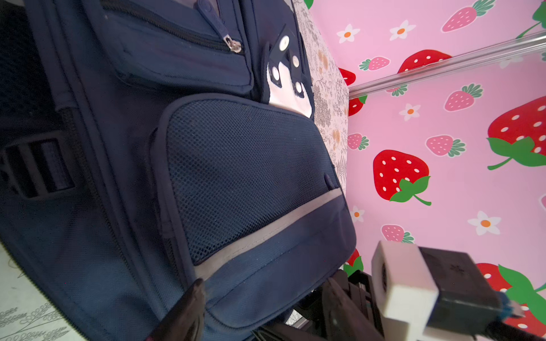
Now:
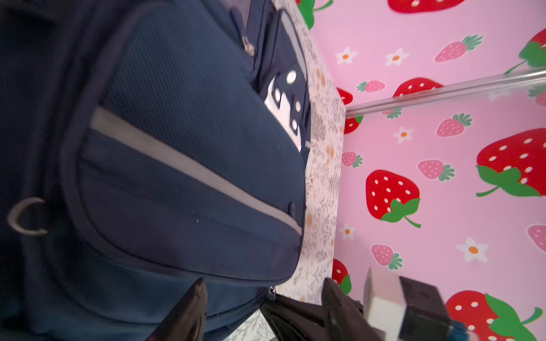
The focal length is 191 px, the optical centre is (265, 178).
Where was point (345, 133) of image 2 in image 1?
[350, 115]
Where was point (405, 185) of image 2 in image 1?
[414, 164]
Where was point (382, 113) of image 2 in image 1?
[387, 91]
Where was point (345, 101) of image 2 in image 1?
[348, 82]
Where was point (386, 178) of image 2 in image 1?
[393, 158]
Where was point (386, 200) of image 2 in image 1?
[394, 180]
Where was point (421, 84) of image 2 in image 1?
[428, 57]
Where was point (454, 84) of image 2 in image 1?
[463, 54]
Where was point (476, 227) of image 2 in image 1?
[488, 200]
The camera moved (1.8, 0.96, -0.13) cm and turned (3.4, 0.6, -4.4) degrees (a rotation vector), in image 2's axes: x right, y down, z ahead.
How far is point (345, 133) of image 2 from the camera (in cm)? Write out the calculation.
Match in image 1: (350, 115)
Lens distortion: small
Corrected for the turn = (350, 115) rotated by (-3.4, -0.6, 4.4) degrees = (350, 134)
Shift in x = 350 - 345 = 5 px, too small to triangulate
Depth ≈ 85.2 cm
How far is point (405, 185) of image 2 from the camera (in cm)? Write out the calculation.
Match in image 1: (414, 164)
Lens distortion: small
Corrected for the turn = (414, 164) rotated by (-3.4, -0.6, 4.4) degrees = (411, 187)
Shift in x = 411 - 405 = 6 px, too small to triangulate
Depth ≈ 67.2 cm
